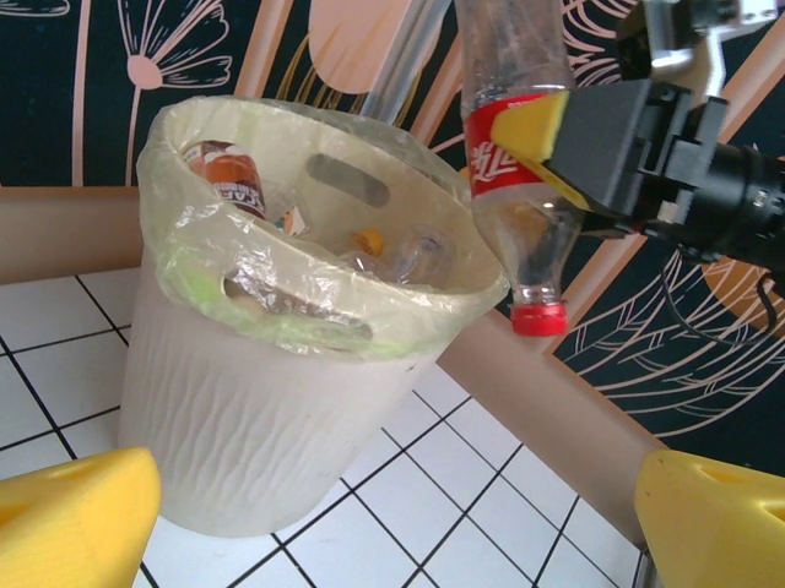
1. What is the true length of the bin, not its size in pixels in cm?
Approximately 37.5 centimetres.
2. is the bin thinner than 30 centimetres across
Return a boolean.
True
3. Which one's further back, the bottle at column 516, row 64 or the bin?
The bin.
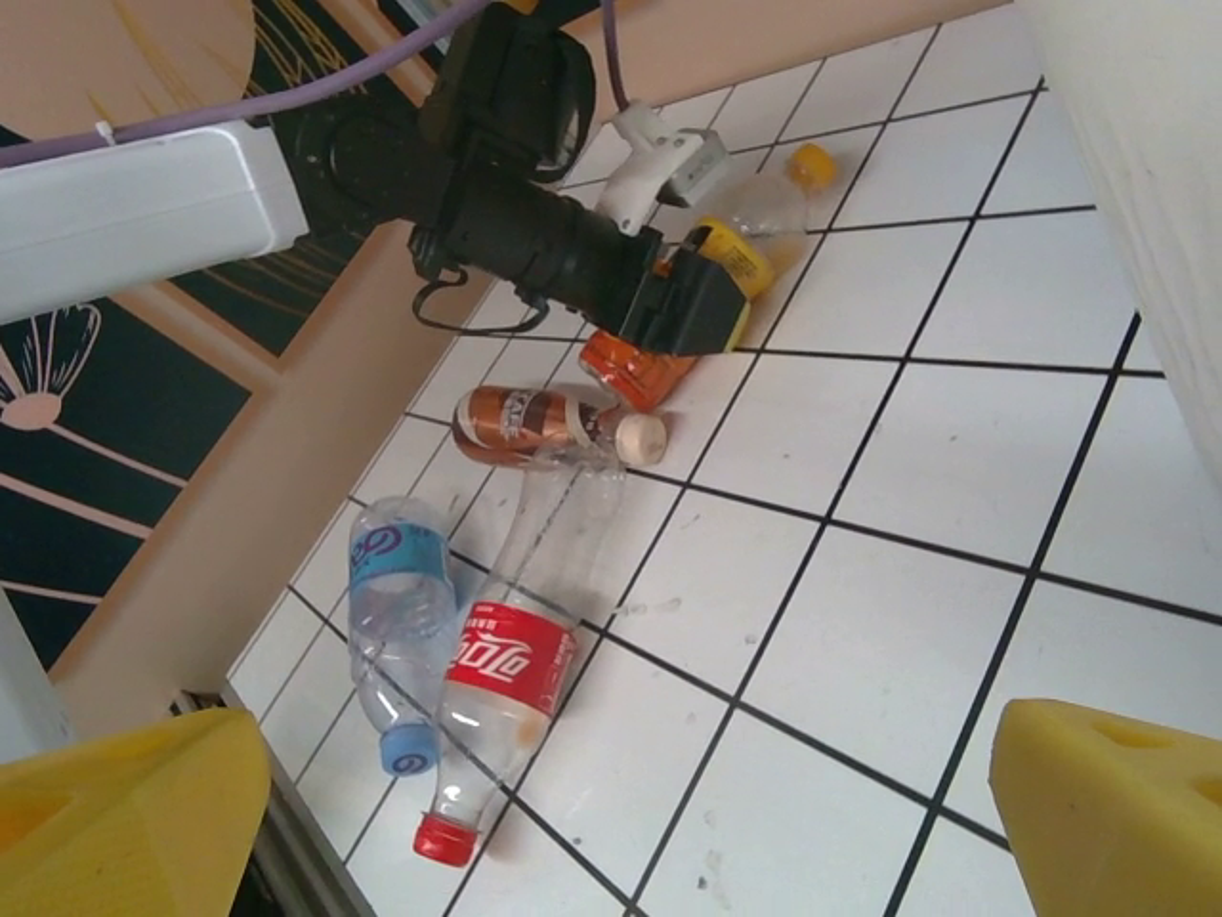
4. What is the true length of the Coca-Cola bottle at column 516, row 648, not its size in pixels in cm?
Approximately 25.0 centimetres.
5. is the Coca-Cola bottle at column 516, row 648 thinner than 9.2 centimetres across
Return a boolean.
True
